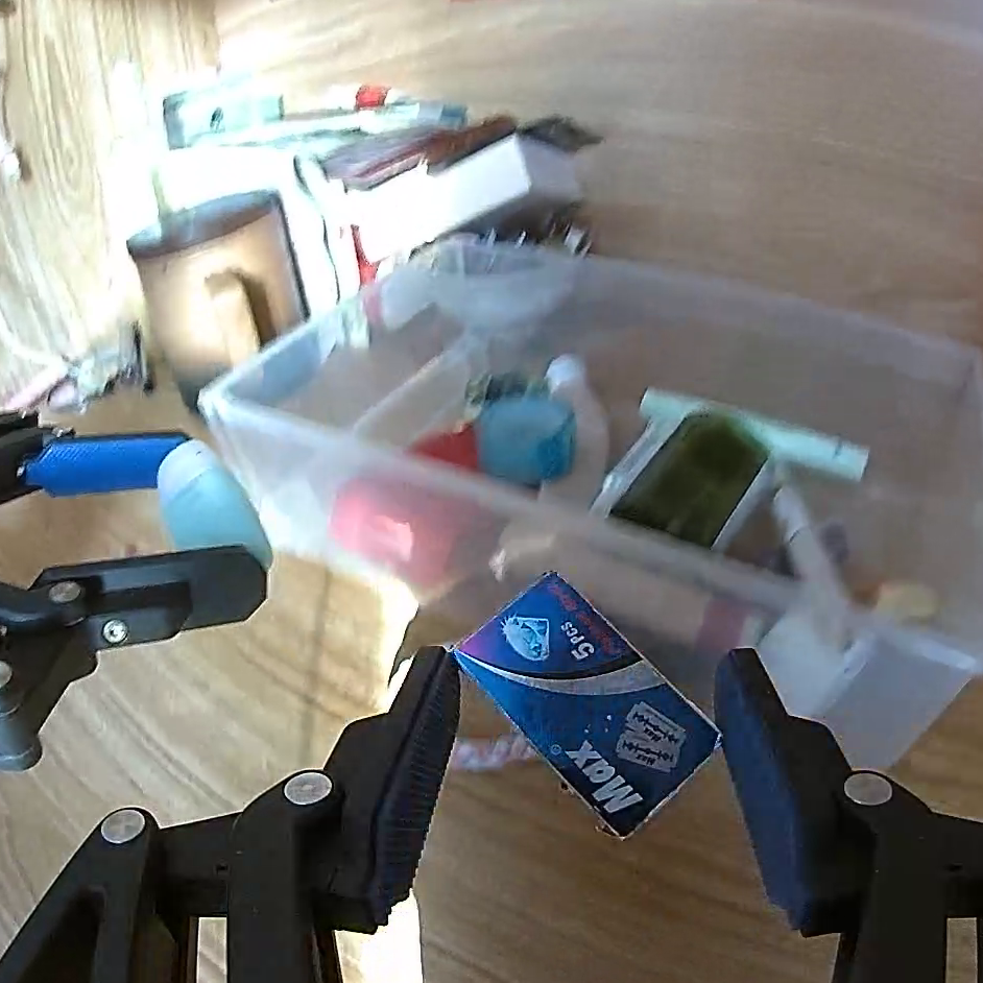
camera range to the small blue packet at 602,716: 11 centimeters
